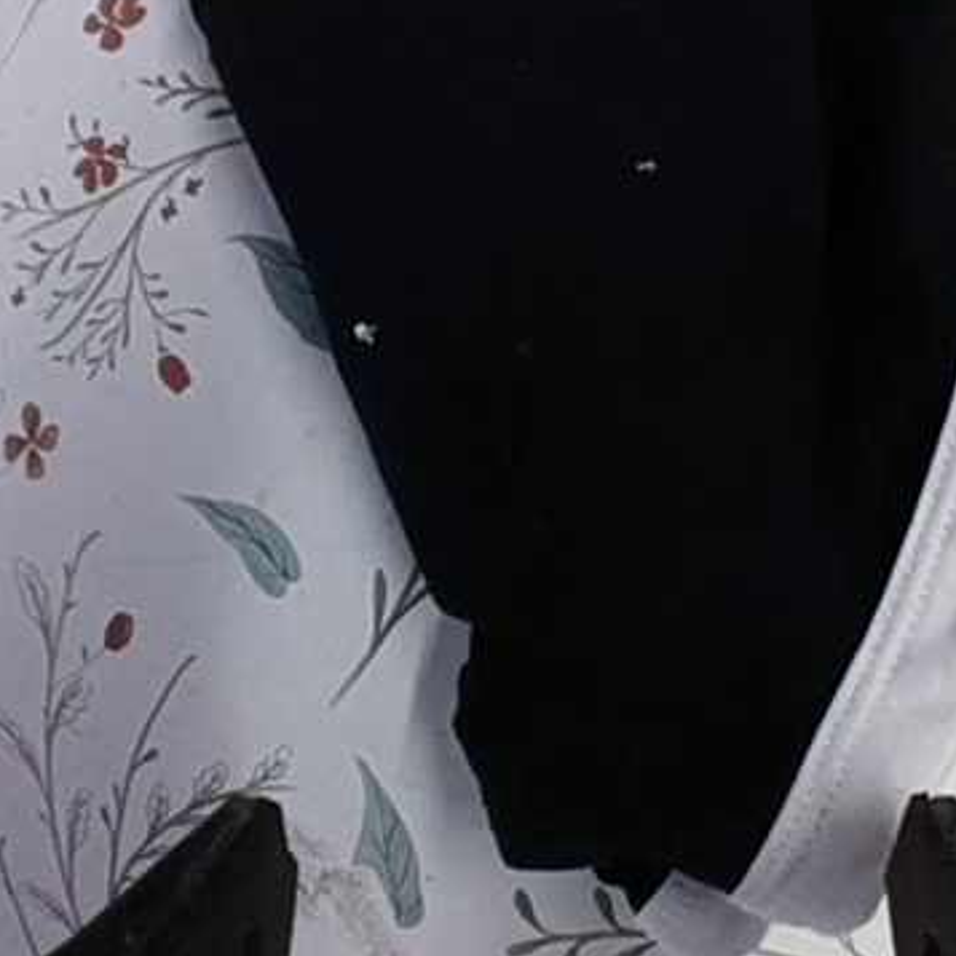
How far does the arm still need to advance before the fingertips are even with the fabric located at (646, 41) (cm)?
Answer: 8.4 cm
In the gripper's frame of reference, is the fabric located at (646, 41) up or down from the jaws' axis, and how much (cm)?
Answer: up by 7.8 cm
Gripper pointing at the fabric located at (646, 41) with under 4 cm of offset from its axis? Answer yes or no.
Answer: no
